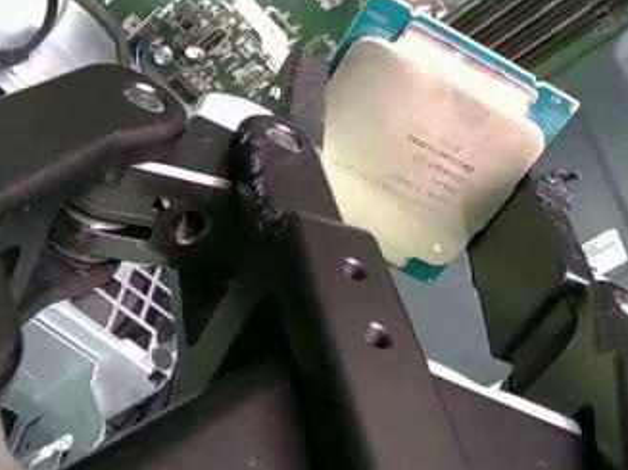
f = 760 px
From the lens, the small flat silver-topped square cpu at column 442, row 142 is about 144mm away.
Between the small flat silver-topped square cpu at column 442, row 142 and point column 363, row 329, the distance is 74mm.
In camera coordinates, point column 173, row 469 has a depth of 64mm.
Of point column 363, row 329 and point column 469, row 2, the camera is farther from point column 469, row 2.
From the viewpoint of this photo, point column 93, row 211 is 107mm away.
